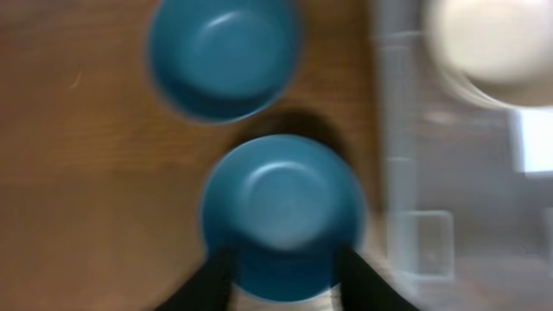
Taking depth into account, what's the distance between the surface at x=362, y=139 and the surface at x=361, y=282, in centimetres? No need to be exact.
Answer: About 28 centimetres.
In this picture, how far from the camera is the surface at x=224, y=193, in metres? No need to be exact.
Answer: About 0.32 metres.
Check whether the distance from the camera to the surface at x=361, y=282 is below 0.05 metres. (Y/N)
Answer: N.
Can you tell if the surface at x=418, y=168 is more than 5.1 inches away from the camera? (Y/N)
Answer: Y.
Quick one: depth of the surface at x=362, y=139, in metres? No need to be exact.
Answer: About 0.33 metres.
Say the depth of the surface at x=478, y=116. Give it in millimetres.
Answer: About 312 millimetres.
